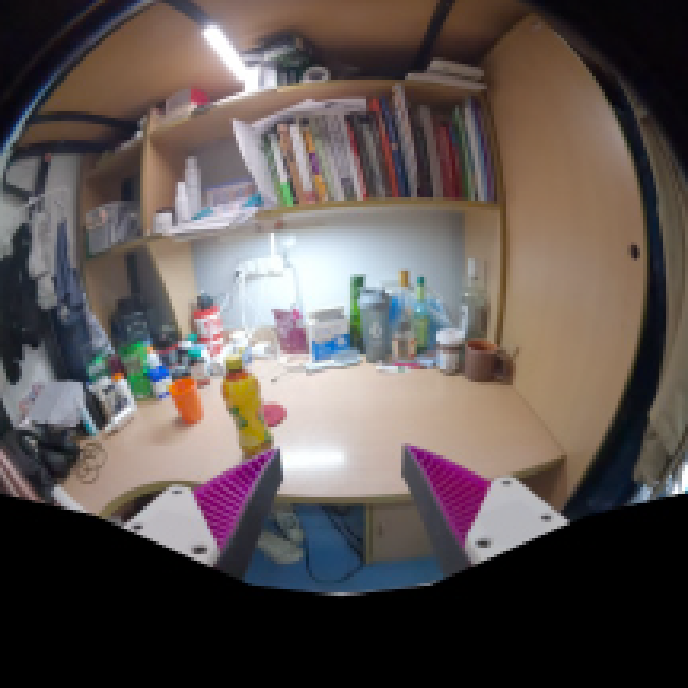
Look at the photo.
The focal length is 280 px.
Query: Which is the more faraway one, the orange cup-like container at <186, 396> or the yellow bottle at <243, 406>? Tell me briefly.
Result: The more distant is the orange cup-like container.
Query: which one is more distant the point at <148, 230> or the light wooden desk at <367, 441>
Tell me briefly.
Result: It would be the point at <148, 230>.
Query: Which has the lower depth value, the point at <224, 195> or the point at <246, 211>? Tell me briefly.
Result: The point at <246, 211>.
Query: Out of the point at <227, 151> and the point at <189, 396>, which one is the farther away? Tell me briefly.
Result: The point at <227, 151>.
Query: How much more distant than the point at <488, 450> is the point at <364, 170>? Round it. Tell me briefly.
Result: It's 15 cm deeper.
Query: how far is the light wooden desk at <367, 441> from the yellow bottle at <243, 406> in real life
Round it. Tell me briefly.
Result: My estimate is 25 cm.
